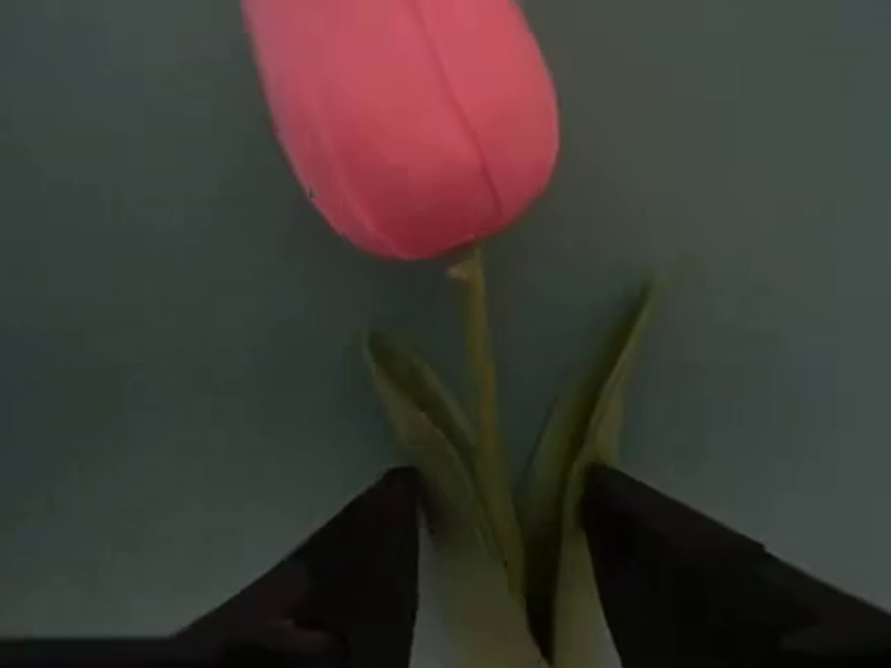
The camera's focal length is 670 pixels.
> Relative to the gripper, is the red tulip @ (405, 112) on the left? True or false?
True
